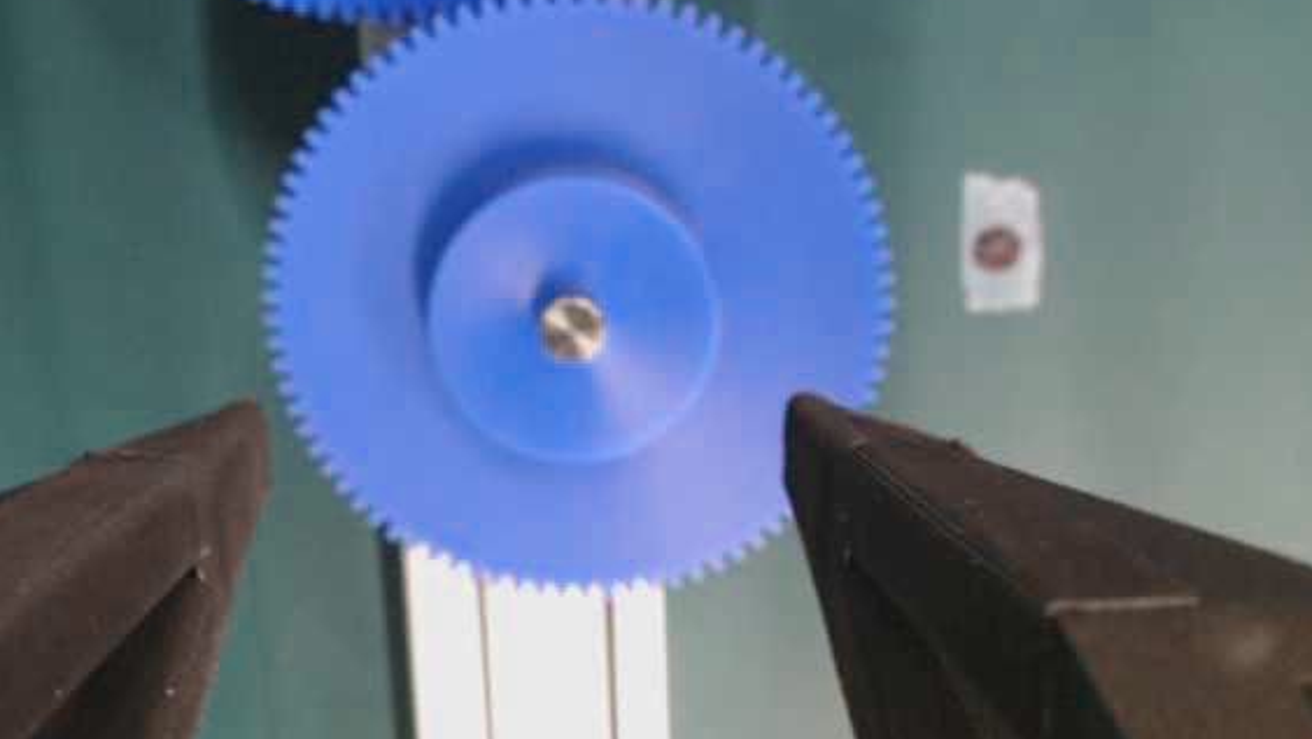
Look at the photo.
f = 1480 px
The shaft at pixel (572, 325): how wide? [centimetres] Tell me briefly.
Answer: roughly 1.2 cm
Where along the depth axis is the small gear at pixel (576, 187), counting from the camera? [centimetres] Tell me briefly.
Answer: It's roughly 27.9 cm from the lens.
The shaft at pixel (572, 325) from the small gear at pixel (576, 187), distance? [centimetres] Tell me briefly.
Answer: Straight line: 2.6 cm.
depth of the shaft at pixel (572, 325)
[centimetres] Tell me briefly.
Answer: It's roughly 28.1 cm from the lens.
